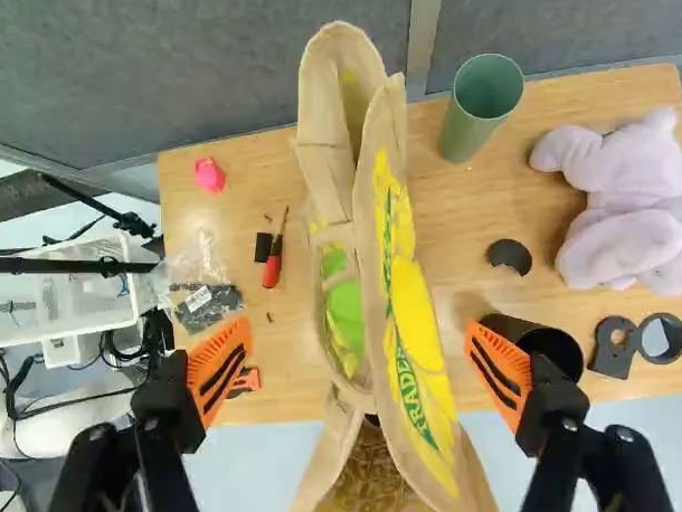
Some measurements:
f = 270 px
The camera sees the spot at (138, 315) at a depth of 58.4 cm.
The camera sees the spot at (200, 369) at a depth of 13.0 cm.
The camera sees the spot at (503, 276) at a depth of 47.7 cm.
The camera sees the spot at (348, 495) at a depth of 29.8 cm.
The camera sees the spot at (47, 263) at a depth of 43.2 cm.
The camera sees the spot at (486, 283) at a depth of 48.2 cm.
